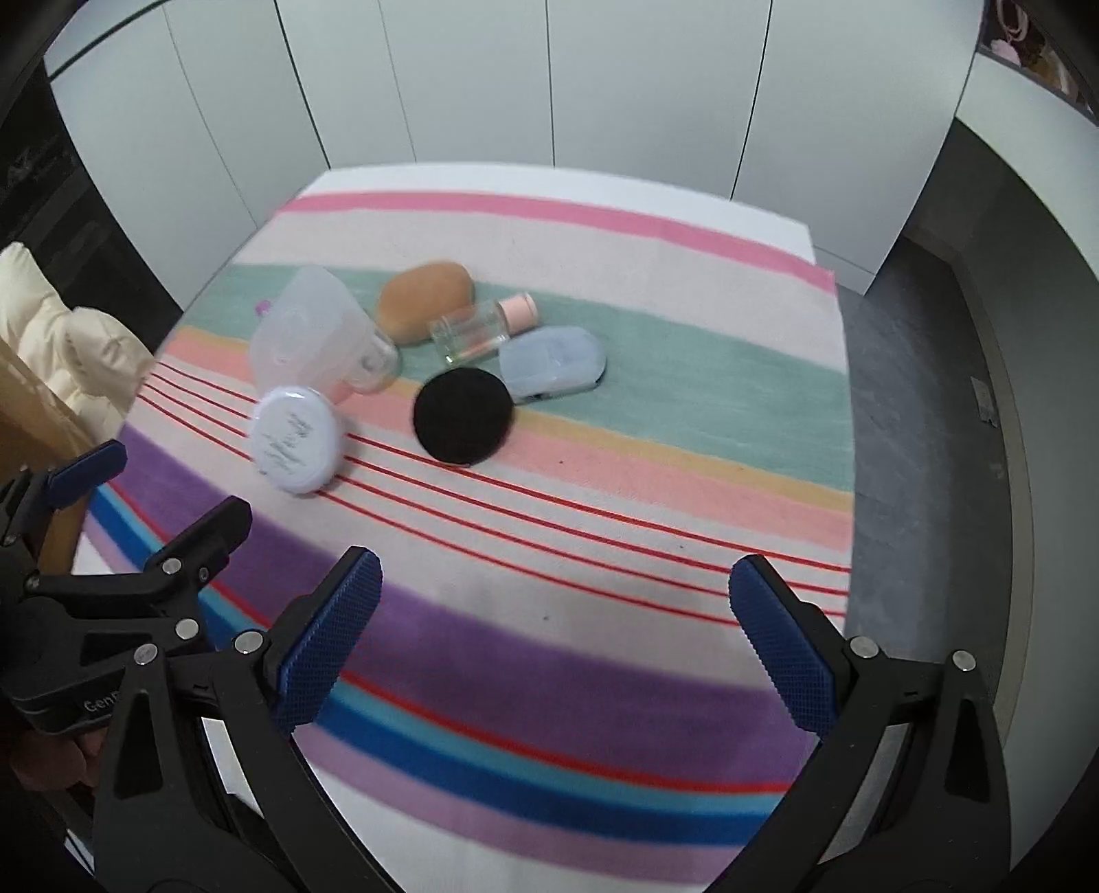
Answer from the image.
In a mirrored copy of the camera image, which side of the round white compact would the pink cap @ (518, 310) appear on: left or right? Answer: left
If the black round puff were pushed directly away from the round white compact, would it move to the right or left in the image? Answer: right
